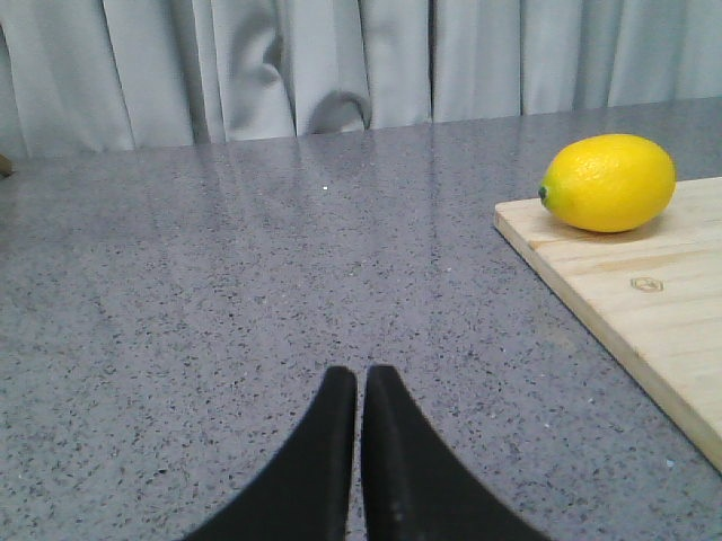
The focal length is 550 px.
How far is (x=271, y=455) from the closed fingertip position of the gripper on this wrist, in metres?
0.15

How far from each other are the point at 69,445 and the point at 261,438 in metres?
0.09

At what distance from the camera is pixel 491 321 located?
0.33m

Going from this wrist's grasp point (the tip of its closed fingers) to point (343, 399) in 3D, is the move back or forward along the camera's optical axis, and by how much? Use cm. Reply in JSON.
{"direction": "back", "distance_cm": 1.9}

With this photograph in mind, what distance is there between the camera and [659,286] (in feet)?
1.04

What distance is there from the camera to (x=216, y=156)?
656mm

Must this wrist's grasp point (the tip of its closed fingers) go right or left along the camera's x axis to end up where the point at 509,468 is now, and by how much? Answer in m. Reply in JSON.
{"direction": "right", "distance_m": 0.062}

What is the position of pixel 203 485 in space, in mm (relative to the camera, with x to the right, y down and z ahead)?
(-66, 99, 235)

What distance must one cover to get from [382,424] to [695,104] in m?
0.79

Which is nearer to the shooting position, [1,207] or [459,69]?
[1,207]

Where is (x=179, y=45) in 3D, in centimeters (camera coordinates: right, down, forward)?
(-21.8, -24.3, 67.3)

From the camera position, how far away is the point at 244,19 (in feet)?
2.15

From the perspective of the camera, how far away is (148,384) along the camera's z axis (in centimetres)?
29.5

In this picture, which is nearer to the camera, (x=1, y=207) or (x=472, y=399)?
(x=472, y=399)

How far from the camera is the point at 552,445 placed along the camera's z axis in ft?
0.79

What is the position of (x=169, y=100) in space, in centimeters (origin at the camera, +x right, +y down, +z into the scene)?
(-23.4, -17.9, 68.2)

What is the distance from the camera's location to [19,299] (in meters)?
0.39

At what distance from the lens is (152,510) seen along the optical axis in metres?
0.23

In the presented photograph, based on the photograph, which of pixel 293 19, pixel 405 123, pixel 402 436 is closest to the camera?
pixel 402 436

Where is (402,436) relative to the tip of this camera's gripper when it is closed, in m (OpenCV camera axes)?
(0.007, -0.004, -0.030)

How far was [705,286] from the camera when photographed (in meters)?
0.31

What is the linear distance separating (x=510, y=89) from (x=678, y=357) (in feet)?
1.75

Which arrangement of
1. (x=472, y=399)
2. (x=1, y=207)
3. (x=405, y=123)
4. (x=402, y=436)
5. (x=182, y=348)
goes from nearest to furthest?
(x=402, y=436) < (x=472, y=399) < (x=182, y=348) < (x=1, y=207) < (x=405, y=123)

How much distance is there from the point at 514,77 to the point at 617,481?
23.57 inches

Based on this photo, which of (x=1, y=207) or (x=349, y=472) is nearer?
(x=349, y=472)

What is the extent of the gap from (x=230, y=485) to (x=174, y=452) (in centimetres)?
3.5

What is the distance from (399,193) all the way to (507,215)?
0.423ft
